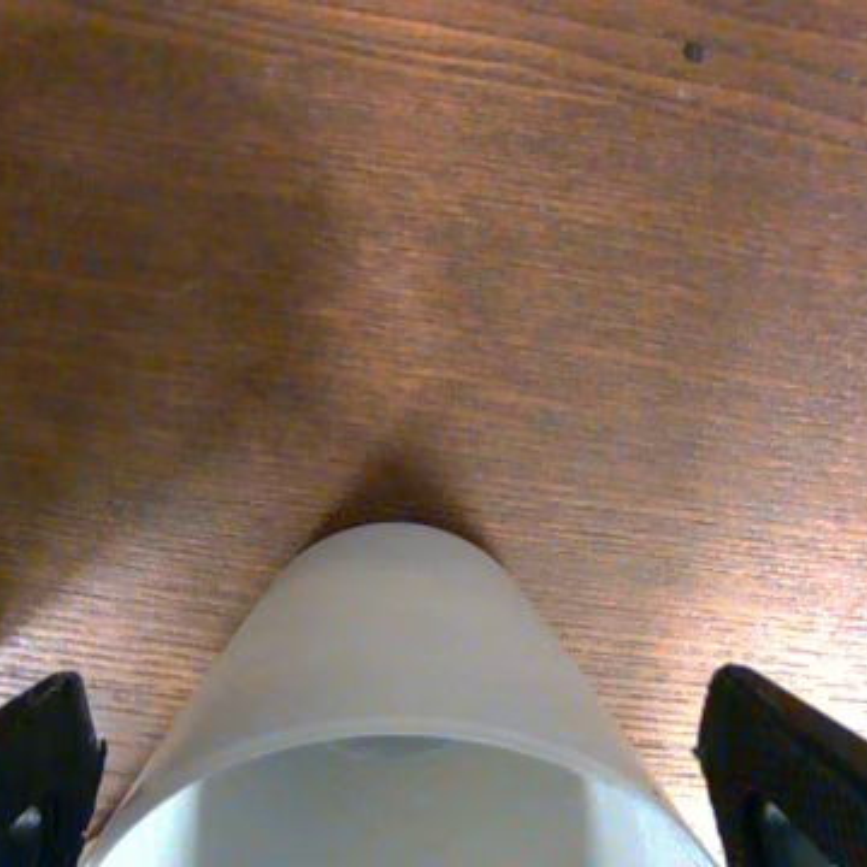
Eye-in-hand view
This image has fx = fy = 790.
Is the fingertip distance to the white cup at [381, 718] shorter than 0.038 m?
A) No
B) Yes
B)
